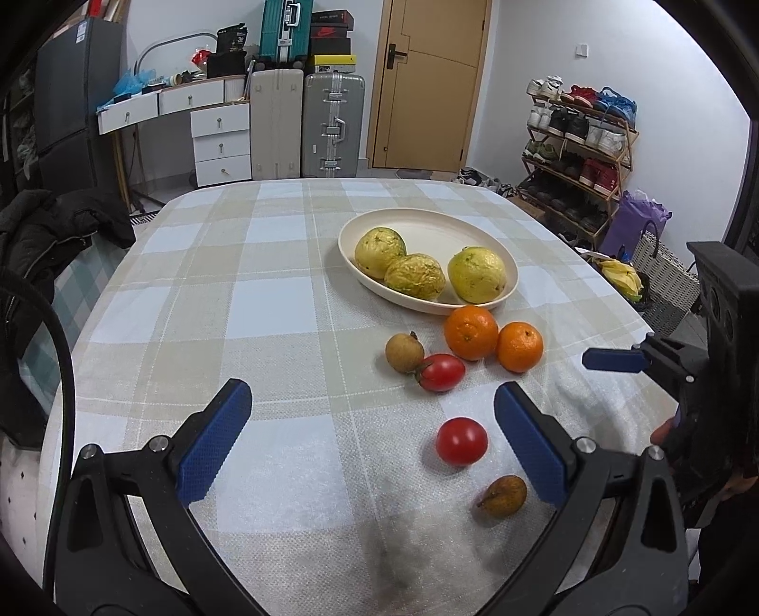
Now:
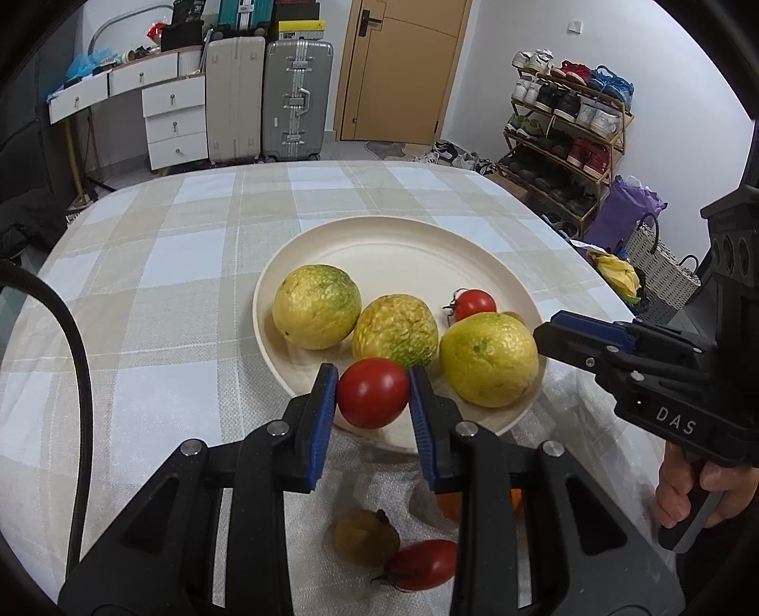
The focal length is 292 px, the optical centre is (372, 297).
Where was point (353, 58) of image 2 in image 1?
[382, 89]
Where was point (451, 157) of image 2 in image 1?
[475, 183]
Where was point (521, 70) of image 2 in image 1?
[534, 97]
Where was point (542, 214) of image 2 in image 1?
[559, 233]
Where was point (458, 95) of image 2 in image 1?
[480, 124]
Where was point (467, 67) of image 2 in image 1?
[488, 96]
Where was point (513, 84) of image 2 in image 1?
[528, 111]
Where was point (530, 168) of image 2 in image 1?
[546, 191]
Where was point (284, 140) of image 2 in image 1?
[322, 165]
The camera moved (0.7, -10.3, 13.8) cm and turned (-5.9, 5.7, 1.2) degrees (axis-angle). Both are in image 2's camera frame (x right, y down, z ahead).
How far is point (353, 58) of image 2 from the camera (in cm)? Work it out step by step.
In image 1: (382, 89)
Lens distortion: too large to triangulate
Depth by eye: about 180.2 cm
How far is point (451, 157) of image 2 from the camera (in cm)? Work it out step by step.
In image 1: (475, 183)
Lens distortion: too large to triangulate
Depth by eye: about 222.3 cm
